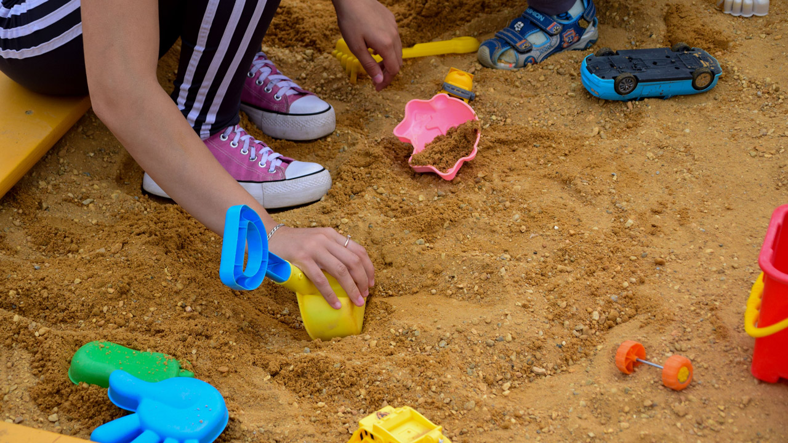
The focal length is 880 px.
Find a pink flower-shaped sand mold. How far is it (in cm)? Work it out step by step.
Location: (433, 127)
Edges: (422, 171), (444, 94)
Span in pixels = √((444 - 422)² + (171 - 94)²) = 80 px
Actual span ≈ 11.9 cm
Distance = focal length · actual span / span in pixels = 880 · 11.9 / 80 = 130.9 cm
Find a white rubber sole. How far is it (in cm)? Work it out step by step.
Location: (272, 190)
Edges: (143, 188), (329, 188)
Span in pixels = 329 - 143 = 186 px
Actual span ≈ 25.2 cm
Distance = focal length · actual span / span in pixels = 880 · 25.2 / 186 = 119.2 cm
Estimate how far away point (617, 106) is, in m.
1.290
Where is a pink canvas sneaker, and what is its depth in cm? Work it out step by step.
Location: (262, 170)
Edges: (146, 173), (330, 186)
Span in pixels = √((330 - 146)² + (186 - 173)²) = 184 px
Actual span ≈ 25.2 cm
Distance = focal length · actual span / span in pixels = 880 · 25.2 / 184 = 120.5 cm
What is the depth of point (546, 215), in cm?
112.1
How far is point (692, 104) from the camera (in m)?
1.273
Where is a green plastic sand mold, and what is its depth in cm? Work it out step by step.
Location: (122, 359)
Edges: (72, 362), (193, 373)
Span in pixels = √((193 - 72)² + (373 - 362)²) = 121 px
Actual span ≈ 12.6 cm
Distance = focal length · actual span / span in pixels = 880 · 12.6 / 121 = 91.6 cm
